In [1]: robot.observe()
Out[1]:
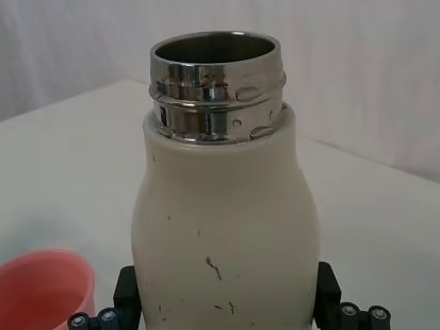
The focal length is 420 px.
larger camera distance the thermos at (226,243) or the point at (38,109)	The point at (38,109).
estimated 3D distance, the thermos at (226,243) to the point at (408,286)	266 mm.
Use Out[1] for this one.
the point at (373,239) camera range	383 mm.
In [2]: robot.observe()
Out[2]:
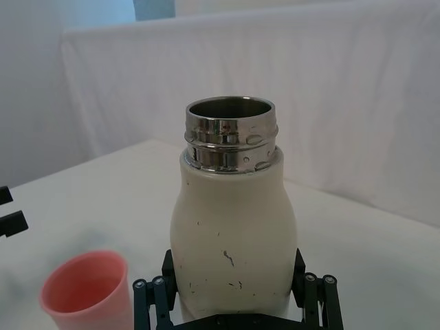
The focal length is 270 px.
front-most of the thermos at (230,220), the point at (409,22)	The thermos at (230,220).
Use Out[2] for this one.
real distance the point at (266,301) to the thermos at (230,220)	51 mm.
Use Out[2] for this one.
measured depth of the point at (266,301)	135 mm.
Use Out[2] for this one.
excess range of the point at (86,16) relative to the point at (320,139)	438 mm.
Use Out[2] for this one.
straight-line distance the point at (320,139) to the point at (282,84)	113 mm.
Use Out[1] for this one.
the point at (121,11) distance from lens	672 mm.
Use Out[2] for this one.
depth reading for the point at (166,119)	686 mm.
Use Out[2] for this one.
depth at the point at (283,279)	139 mm.
